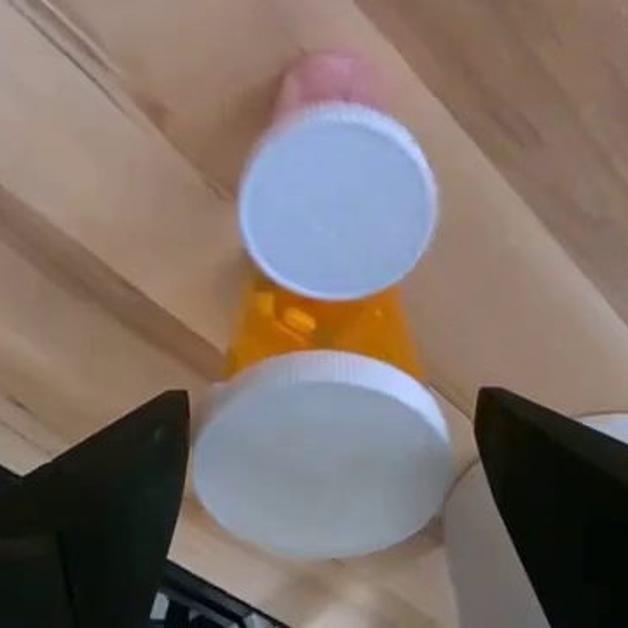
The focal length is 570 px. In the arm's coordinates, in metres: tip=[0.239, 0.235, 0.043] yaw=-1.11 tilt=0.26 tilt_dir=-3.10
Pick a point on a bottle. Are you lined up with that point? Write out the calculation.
Bottle: pixel (323, 454)
Spot straight below the gripper: (343, 407)
Gap right in the image ~ -0.003 m
Gap up in the image ~ 0.006 m (measured in the arm's xy plane; from this camera angle, the point appears below the landing spot)
Image right, in the arm's axes = (cos(yaw), sin(yaw)) = (cos(-1.11), sin(-1.11)) = (0.445, -0.896)
Image up, in the arm's axes = (-sin(yaw), cos(yaw)) = (0.896, 0.445)
Move = gap right * image right + gap up * image up = -0.003 * (0.445, -0.896) + 0.006 * (0.896, 0.445) = (0.004, 0.005) m
Goal = tip + move = (0.239, 0.235) + (0.004, 0.005) = (0.243, 0.240) m
Distance to move = sqrt(0.004**2 + 0.005**2) = 0.006 m
Lined up (within 0.02 m)? 0.006 < 0.02, so yes
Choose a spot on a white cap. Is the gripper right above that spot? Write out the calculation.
White cap: pixel (339, 194)
Spot straight below the gripper: (343, 407)
Gap right in the image ~ -0.003 m
Gap up in the image ~ 0.048 m
Image right, in the arm's axes = (cos(yaw), sin(yaw)) = (cos(-1.11), sin(-1.11)) = (0.445, -0.896)
Image up, in the arm's axes = (-sin(yaw), cos(yaw)) = (0.896, 0.445)
Move = gap right * image right + gap up * image up = -0.003 * (0.445, -0.896) + 0.048 * (0.896, 0.445) = (0.042, 0.024) m
Goal = tip + move = (0.239, 0.235) + (0.042, 0.024) = (0.281, 0.259) m
Distance to move = sqrt(0.042**2 + 0.024**2) = 0.048 m
Lined up (within 0.02 m)? 0.048 >= 0.02, so no
